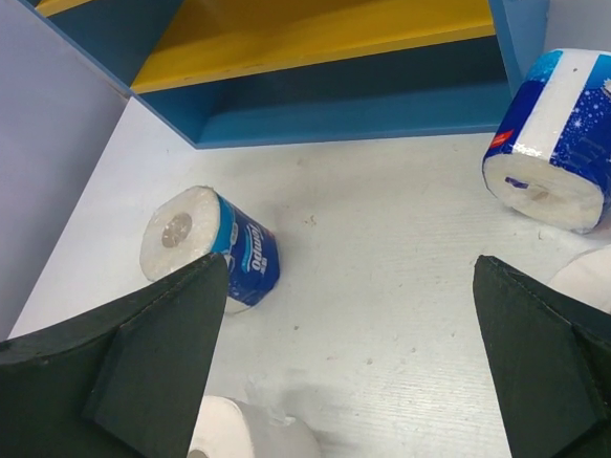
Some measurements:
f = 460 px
gripper tip distance to the white roll at x=239, y=432	24.7 cm
the yellow board at x=310, y=9 horizontal side vs hand	left
the yellow board at x=310, y=9 ahead of fingertips along the gripper's axis	41.0 cm
